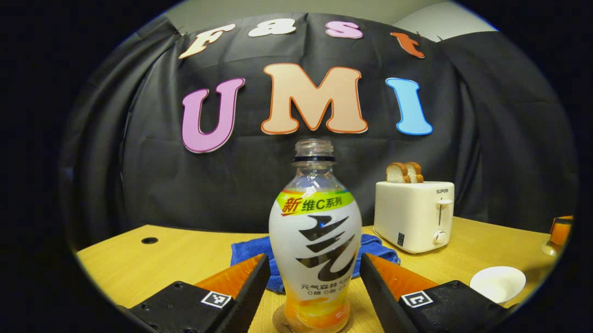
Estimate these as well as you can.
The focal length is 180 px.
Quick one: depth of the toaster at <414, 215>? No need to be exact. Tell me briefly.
25 cm.

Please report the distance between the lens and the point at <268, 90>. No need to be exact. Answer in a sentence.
It's about 54 cm away.

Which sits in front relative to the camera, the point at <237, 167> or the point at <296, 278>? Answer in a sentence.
That's the point at <296, 278>.

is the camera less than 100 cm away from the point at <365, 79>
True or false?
true

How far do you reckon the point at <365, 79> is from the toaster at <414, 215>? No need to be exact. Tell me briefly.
About 58 cm apart.

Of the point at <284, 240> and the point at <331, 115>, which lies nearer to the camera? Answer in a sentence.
The point at <284, 240> is closest.

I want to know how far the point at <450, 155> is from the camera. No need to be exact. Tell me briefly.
51 cm from the camera.

